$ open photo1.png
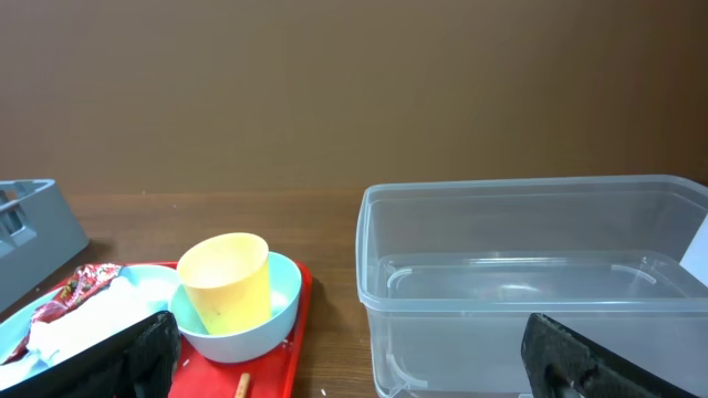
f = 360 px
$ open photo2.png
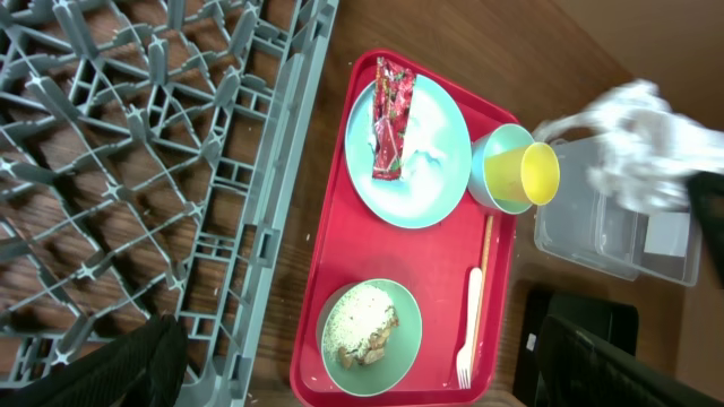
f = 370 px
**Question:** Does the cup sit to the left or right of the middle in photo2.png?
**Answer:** right

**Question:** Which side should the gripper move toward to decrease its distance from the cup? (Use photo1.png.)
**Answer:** left

